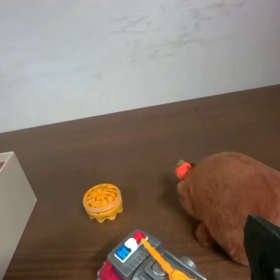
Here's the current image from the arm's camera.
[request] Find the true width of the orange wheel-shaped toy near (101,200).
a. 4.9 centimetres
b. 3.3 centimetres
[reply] a
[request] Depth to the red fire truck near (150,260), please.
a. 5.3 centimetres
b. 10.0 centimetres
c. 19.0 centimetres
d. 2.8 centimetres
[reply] c
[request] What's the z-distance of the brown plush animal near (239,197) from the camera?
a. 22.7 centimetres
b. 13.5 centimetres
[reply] a
